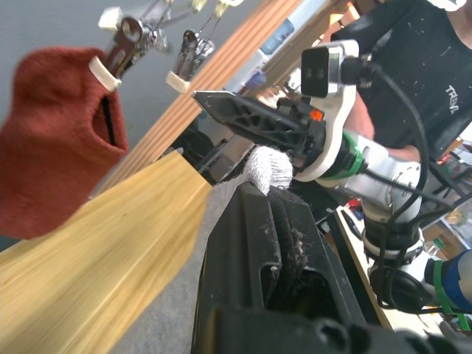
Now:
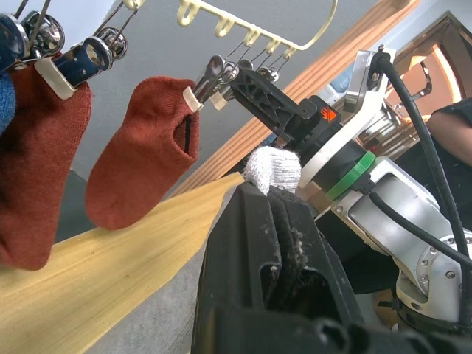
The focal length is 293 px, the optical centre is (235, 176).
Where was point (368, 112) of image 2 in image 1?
moved
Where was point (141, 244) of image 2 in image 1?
[74, 254]
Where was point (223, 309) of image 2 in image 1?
on the gripper
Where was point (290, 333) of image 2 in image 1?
on the gripper
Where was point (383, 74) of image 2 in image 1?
moved
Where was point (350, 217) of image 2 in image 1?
moved
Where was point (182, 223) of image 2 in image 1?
[120, 220]
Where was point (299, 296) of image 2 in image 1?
on the gripper
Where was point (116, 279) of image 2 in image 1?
[47, 303]
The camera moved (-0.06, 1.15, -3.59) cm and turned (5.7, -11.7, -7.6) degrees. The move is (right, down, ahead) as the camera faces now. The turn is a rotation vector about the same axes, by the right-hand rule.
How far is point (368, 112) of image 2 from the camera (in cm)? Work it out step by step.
In image 1: it moved, so can't triangulate
Estimated depth ≈ 17.1 cm
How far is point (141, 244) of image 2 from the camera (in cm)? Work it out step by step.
In image 1: (74, 254)
Lens distortion: small
With the camera's turn undone = (74, 254) rotated by (-5.7, 11.7, 7.6) degrees = (132, 261)
Parallax in y = 261 − 244 = 17 px
Pixels from centre = 261 − 176 = 85 px
Depth = (focal length × move down − pixels from centre × move ahead) ÷ parallax = (293 × 1.15 − 85 × (-3.59)) ÷ 17 = (336.95 − (-305.15)) ÷ 17 = 642.1 ÷ 17 = 37.8 cm
